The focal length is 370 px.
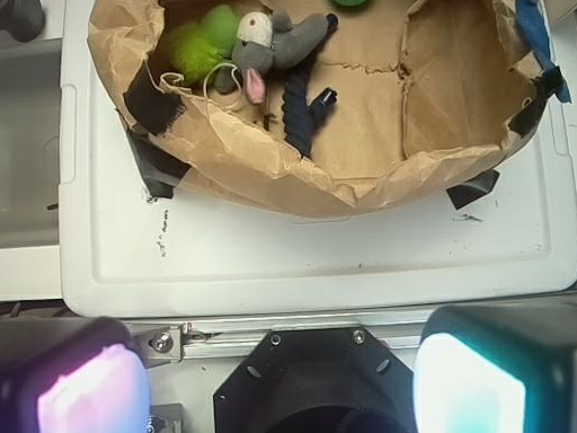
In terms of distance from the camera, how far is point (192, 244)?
28.8 cm

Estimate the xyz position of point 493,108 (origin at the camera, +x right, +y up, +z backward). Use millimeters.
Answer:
(153, 80, -276)

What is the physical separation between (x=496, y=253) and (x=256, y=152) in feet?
0.728

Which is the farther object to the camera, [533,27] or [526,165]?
[526,165]

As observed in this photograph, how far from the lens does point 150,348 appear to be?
27.8cm

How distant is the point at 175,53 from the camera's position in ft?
0.860

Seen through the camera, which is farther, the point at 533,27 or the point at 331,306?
the point at 331,306

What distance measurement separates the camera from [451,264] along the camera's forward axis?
28.9 cm

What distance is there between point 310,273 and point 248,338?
0.226ft

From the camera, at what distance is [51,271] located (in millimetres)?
290

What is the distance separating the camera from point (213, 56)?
266mm

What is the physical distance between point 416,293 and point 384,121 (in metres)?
0.135

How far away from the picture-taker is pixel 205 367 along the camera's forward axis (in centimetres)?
28.4

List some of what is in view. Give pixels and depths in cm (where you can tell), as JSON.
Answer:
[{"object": "black mount", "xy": [310, 407]}, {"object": "metal rail", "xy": [264, 332], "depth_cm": 28.4}]

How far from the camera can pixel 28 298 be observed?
28.7cm

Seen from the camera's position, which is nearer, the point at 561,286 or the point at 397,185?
the point at 397,185

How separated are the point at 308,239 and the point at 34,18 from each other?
0.308m

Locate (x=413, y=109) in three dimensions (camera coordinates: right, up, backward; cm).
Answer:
(9.7, 8.3, -29.1)
